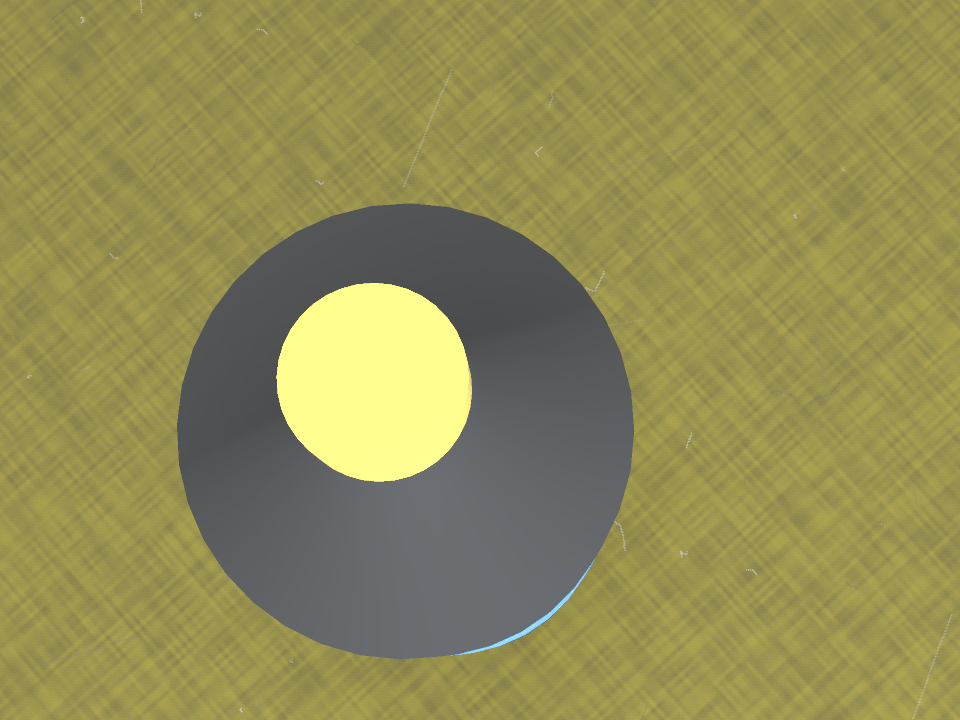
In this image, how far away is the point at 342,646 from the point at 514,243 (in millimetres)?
83

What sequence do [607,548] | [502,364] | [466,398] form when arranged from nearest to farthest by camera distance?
[466,398] → [502,364] → [607,548]

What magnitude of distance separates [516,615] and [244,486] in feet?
0.190

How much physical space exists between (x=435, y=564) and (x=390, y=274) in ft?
0.170

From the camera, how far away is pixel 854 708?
63.1 cm

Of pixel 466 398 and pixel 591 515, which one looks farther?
pixel 591 515

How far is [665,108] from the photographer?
656mm

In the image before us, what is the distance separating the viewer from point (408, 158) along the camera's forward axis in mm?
657

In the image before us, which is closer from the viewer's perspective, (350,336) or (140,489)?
(350,336)

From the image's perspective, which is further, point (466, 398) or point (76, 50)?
point (76, 50)

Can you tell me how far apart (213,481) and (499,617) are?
59 mm

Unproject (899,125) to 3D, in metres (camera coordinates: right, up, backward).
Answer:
(0.128, 0.071, -0.654)

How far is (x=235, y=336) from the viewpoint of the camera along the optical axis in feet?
1.299

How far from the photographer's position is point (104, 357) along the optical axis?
651mm

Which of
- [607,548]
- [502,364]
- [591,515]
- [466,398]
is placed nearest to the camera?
[466,398]

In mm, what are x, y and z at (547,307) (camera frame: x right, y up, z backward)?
(12, 10, -396)

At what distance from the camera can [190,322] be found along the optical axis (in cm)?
65.2

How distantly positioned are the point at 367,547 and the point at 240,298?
0.201 feet

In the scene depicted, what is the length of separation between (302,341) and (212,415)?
65 millimetres

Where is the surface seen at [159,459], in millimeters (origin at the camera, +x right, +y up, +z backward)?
(-97, -30, -647)

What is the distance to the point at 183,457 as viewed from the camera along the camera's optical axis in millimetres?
410

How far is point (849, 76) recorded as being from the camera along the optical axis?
656 millimetres

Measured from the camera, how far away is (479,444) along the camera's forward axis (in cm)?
36.1
